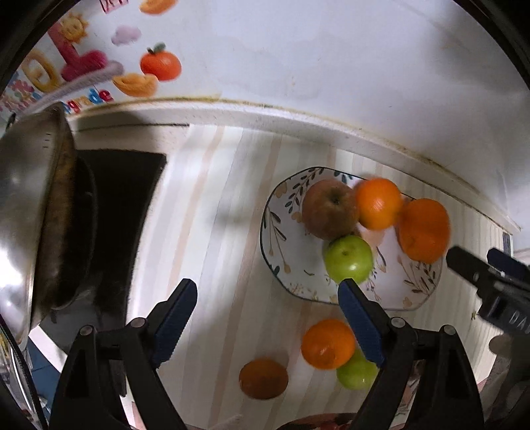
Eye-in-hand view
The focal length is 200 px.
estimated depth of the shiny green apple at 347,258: 191mm
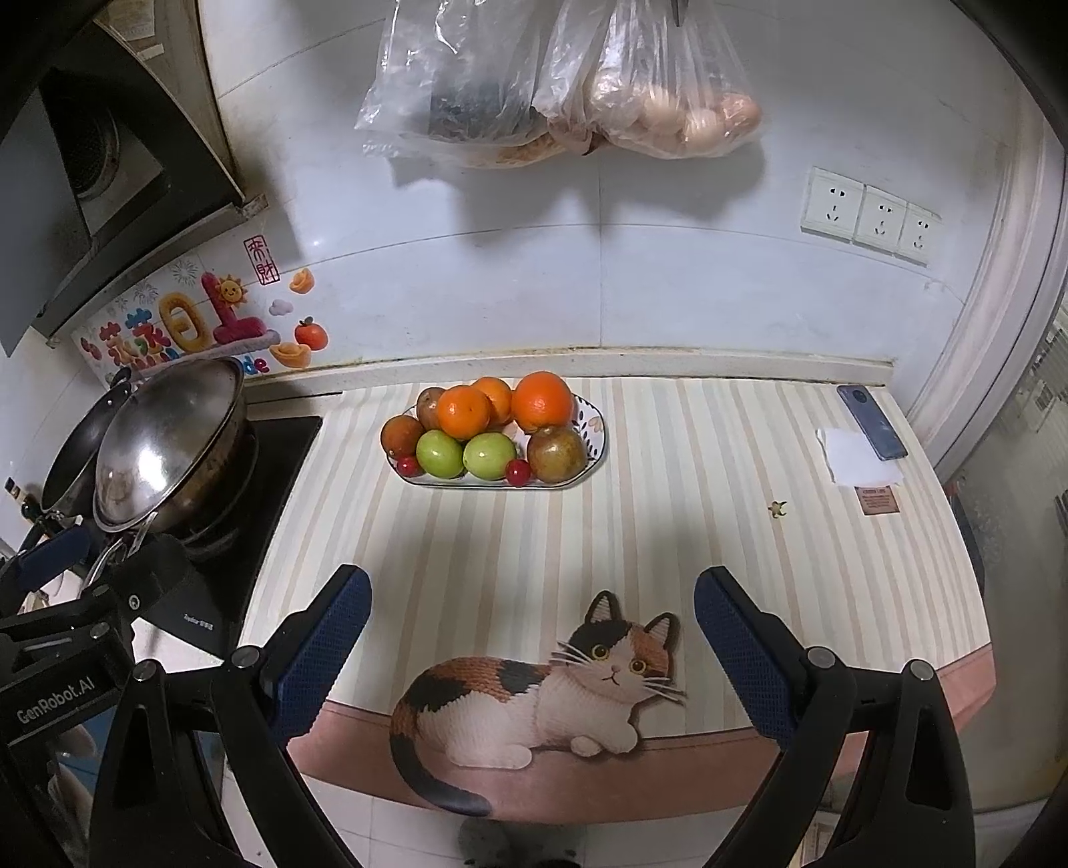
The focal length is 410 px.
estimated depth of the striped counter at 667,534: 430mm
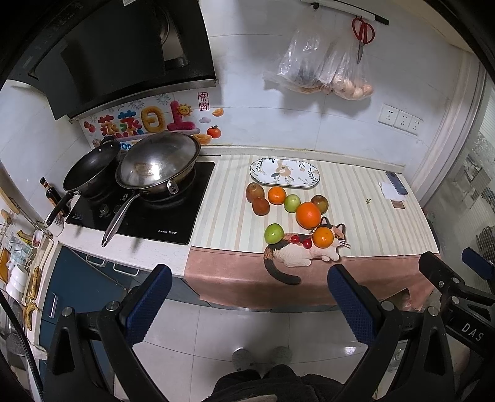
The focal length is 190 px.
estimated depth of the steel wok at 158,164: 520mm
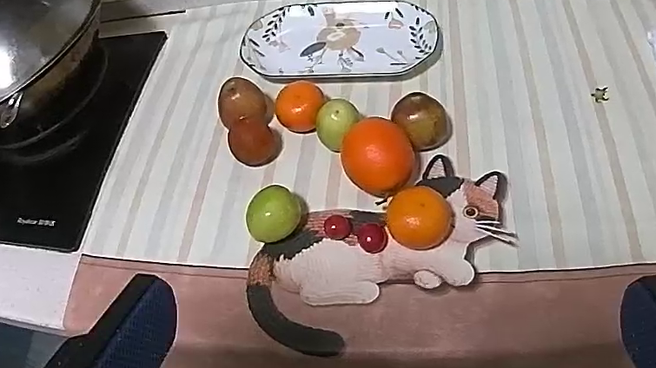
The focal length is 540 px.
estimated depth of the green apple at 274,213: 532mm
